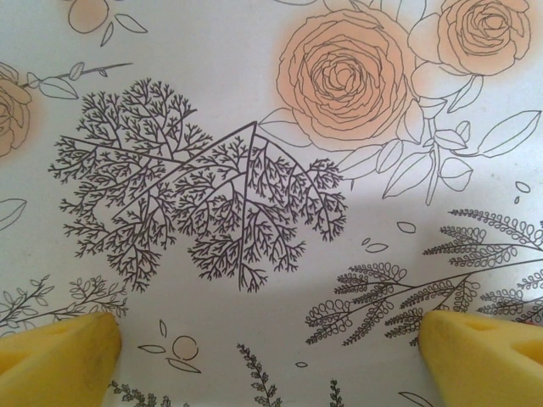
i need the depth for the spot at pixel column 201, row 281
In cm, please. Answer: 9.5 centimeters
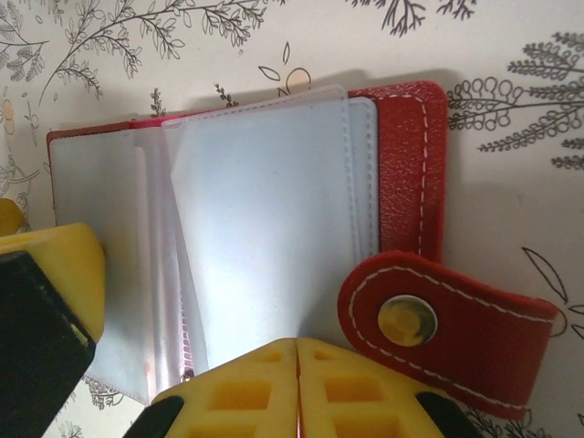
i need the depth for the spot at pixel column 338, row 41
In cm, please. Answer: 8.2 centimeters
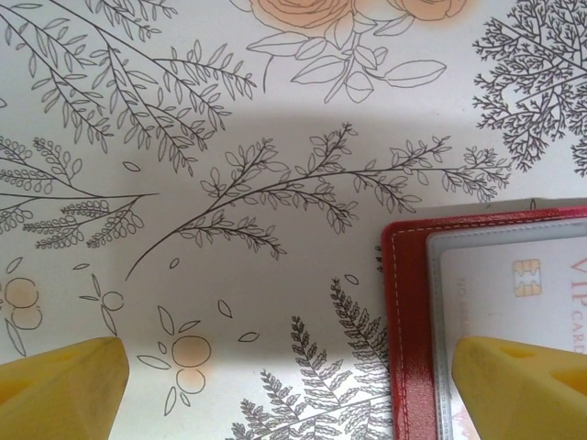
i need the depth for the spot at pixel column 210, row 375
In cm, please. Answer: 11.8 centimeters
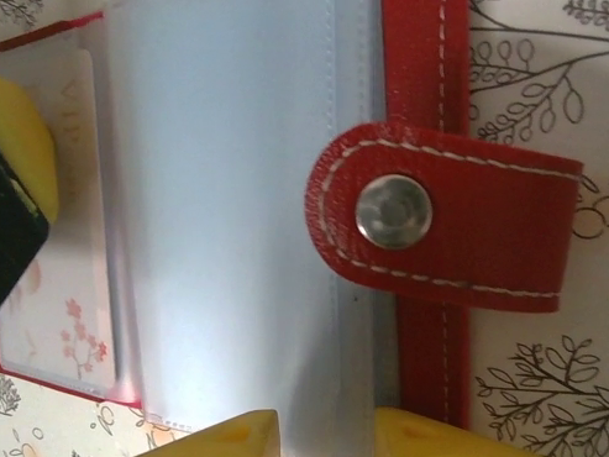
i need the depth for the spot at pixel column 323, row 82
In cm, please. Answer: 8.7 centimeters
